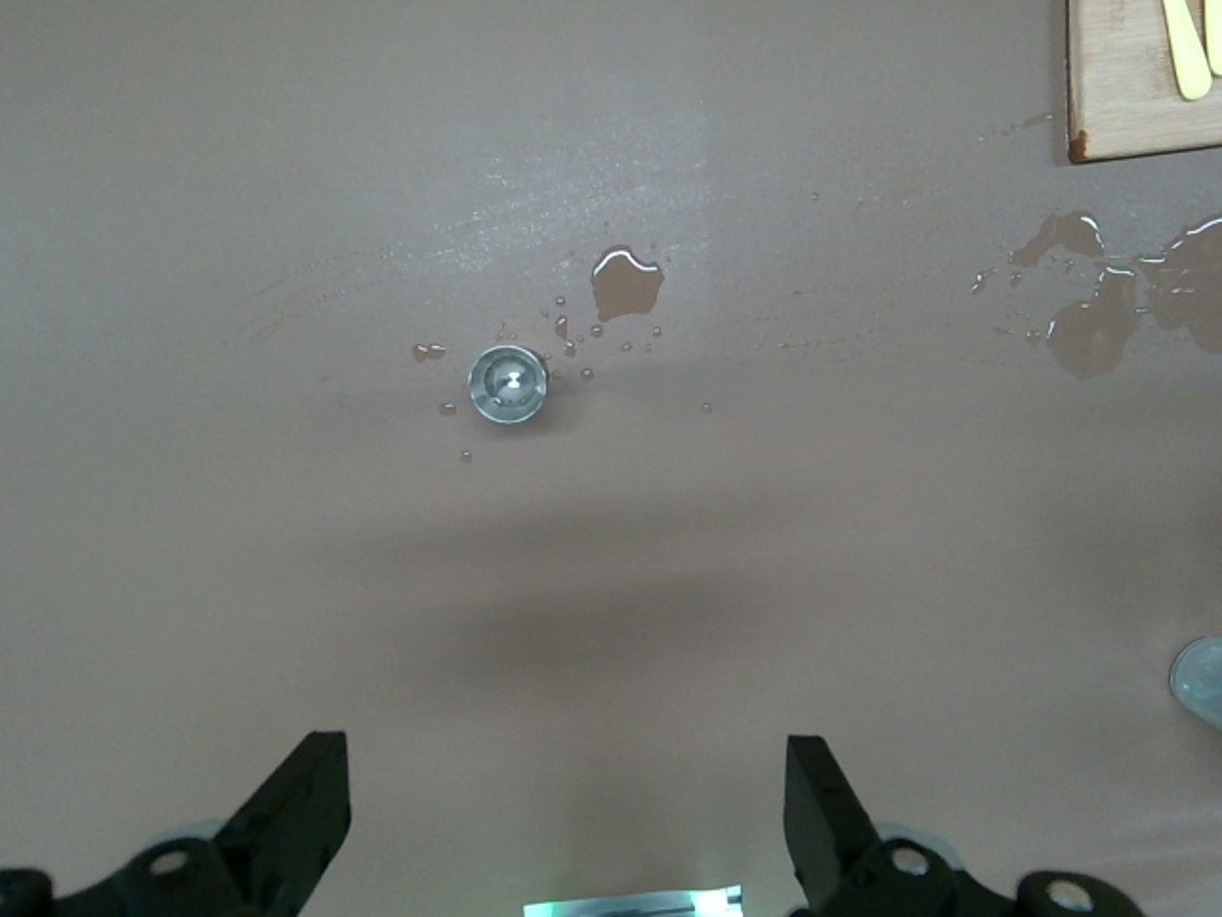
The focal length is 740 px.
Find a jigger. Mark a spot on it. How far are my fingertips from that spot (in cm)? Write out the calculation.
Where the fingertips would meet: at (570, 746), depth ≈ 16.4 cm
Jigger: at (510, 383), depth ≈ 56.8 cm
Forward = object depth - fingertip depth = 56.8 - 16.4 = 40.4 cm
Right of the fingertips ≈ -7.1 cm
Down from the fingertips ≈ -12.6 cm
Total distance = √(forward² + right² + down²) = √(40.4² + (-7.1)² + (-12.6)²) = 42.9 cm
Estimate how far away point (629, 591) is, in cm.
60.6
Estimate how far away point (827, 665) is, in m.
0.628
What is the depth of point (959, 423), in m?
0.594
